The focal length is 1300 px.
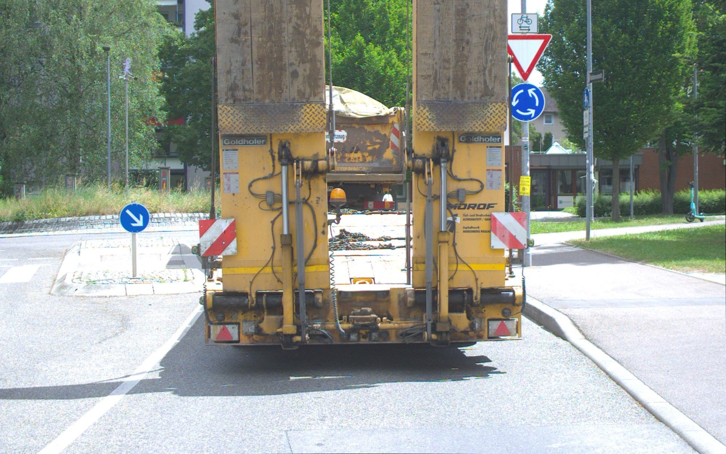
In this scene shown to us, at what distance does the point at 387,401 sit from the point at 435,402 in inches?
16.6

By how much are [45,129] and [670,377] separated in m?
54.5

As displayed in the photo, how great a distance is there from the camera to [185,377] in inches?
403

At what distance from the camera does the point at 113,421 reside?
8.46m

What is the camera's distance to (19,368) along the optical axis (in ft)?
35.6

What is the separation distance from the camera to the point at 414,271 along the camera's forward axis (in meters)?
10.9

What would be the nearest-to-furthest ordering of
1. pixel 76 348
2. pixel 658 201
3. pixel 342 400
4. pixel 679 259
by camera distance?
pixel 342 400
pixel 76 348
pixel 679 259
pixel 658 201

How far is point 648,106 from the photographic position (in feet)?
125

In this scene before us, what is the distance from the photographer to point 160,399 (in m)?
9.42

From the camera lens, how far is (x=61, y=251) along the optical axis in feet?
94.9

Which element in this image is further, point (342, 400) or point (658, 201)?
point (658, 201)

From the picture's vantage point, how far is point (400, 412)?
881 centimetres

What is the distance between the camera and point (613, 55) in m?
37.5

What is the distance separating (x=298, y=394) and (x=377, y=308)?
3.50 feet

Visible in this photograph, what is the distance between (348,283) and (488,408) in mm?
1747

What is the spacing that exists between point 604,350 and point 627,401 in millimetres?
2394

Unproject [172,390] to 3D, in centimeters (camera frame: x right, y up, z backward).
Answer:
(-143, -126, -981)

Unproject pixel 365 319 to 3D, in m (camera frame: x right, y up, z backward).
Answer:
(0.03, -0.76, -10.12)

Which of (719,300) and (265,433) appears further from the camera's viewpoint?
(719,300)

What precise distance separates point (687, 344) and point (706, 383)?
2088 mm

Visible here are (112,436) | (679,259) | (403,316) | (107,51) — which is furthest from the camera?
(107,51)

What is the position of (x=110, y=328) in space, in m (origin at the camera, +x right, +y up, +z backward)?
(-2.67, -1.13, -13.86)
